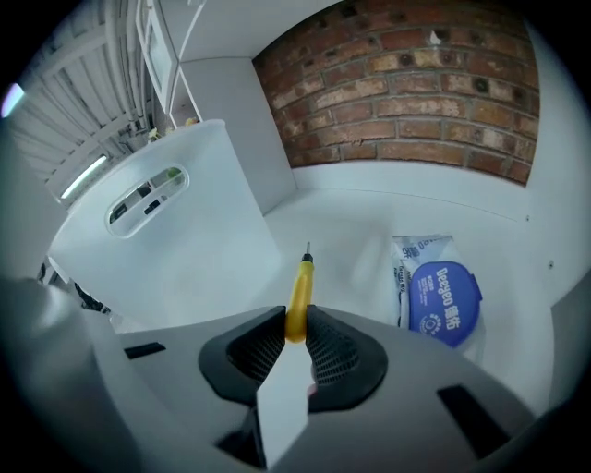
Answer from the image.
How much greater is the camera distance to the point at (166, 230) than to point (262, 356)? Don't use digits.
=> four centimetres
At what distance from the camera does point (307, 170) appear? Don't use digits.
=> forty-five centimetres
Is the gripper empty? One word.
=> No
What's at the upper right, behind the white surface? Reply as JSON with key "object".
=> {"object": "brick wall"}
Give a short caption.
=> Gripper holding a yellow-handled tool
